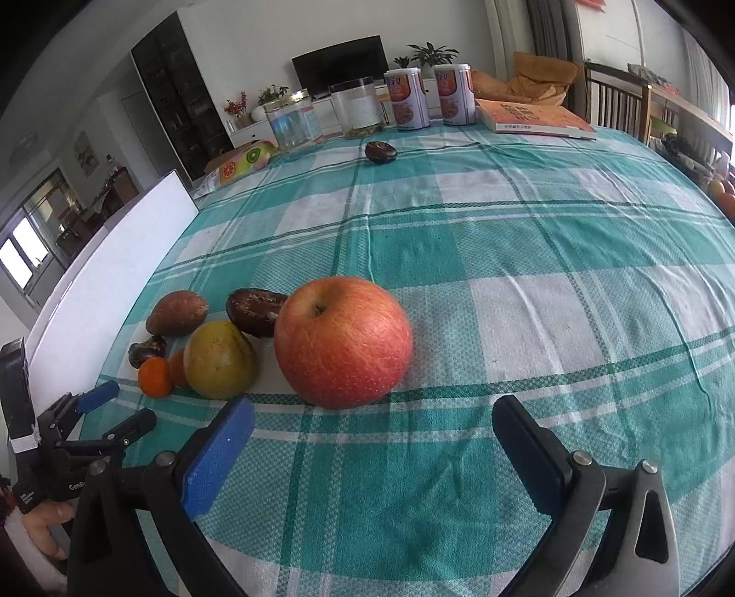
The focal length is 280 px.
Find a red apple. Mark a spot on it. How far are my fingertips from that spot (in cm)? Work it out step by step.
Where the fingertips would meet: at (374, 394), depth ≈ 12.9 cm
Red apple: at (343, 340), depth ≈ 11.1 cm
Ahead = object depth − fingertip depth = 11.1 − 12.9 = -1.8 cm
Right of the fingertips ≈ -1.2 cm
Down from the fingertips ≈ -2.7 cm
Straight-line distance = √(ahead² + right² + down²) = √((-1.8)² + (-1.2)² + (-2.7)²) = 3.5 cm
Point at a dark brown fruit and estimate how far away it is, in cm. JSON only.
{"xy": [379, 152], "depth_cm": 33.0}
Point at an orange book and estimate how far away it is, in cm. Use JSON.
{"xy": [501, 117], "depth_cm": 34.8}
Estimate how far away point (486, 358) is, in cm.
14.5
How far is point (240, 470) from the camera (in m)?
0.13
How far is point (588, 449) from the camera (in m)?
0.10
